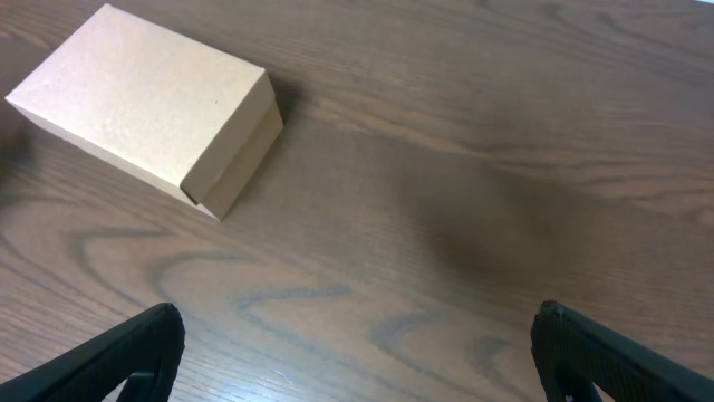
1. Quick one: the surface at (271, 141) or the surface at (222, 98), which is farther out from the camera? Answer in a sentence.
Of the surface at (222, 98) and the surface at (271, 141), the one sitting further away is the surface at (271, 141).
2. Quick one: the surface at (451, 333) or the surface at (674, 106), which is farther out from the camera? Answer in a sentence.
Of the surface at (674, 106) and the surface at (451, 333), the one sitting further away is the surface at (674, 106).
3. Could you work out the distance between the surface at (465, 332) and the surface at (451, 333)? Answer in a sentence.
As the crow flies, the surface at (465, 332) to the surface at (451, 333) is 0.5 inches.
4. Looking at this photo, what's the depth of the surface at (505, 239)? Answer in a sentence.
The surface at (505, 239) sits 14.7 inches from the camera.
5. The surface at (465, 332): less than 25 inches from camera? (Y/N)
Y.
